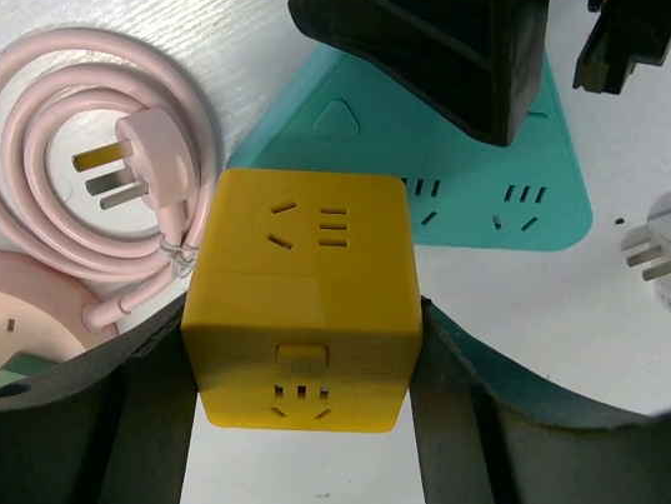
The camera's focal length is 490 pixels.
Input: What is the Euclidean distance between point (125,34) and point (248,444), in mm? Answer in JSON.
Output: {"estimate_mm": 235}
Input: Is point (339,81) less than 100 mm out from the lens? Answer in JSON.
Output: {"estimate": false}
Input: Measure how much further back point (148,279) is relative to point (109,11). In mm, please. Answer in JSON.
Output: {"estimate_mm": 51}
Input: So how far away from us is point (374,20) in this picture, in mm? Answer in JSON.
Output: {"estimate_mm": 125}
